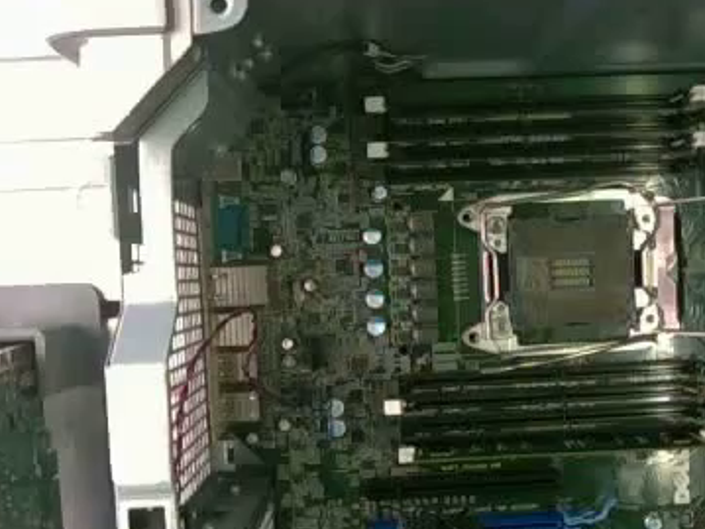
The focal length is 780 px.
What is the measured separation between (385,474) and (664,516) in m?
0.134

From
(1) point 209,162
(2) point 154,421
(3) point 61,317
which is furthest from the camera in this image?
(3) point 61,317

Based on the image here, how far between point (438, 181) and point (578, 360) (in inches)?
4.15

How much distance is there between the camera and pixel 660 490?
352 mm

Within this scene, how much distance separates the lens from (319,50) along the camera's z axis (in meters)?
0.301

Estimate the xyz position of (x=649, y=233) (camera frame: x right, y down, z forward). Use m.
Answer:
(0.137, -0.015, 0.350)

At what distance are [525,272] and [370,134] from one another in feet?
0.310

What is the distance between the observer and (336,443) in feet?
1.176

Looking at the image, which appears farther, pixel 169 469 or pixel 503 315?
pixel 503 315

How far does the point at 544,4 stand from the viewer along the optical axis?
0.818ft

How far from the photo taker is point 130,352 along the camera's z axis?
21.3cm

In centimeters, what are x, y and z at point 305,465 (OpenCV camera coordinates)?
(-2.2, 9.4, 35.9)

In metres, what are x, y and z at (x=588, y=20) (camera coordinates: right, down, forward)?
(0.086, -0.088, 0.278)

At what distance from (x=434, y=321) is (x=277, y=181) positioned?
0.317ft

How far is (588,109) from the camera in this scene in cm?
35.4

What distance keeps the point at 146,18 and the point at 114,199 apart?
0.051m

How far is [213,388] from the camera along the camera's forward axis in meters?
0.330

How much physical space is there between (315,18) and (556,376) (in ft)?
0.644

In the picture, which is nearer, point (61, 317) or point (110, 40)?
point (110, 40)

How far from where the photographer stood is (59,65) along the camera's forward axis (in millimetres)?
387

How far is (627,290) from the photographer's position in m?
0.352

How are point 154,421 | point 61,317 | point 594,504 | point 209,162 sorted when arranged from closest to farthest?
point 154,421 → point 209,162 → point 594,504 → point 61,317

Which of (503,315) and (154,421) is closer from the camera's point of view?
(154,421)
